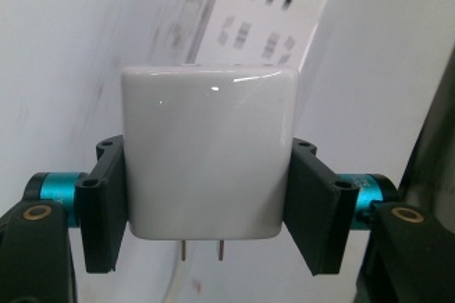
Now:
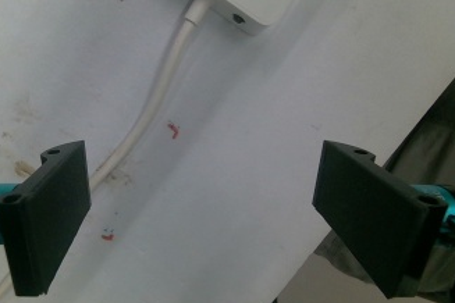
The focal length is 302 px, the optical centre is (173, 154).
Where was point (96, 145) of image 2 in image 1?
out of view
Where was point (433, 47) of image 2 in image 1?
hidden
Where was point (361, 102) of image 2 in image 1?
hidden
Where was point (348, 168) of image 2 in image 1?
on the gripper
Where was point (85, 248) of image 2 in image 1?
out of view
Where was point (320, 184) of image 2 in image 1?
on the gripper
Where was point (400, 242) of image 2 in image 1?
on the gripper
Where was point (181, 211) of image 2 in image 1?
out of view
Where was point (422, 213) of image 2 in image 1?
on the gripper
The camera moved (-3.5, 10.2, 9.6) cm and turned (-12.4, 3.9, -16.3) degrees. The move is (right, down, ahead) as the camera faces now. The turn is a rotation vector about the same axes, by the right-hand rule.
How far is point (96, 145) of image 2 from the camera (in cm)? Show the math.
Match in image 1: out of view, so can't triangulate
Depth ≈ 21.7 cm
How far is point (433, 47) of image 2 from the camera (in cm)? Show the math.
Match in image 1: hidden, so can't triangulate
Depth ≈ 20.6 cm
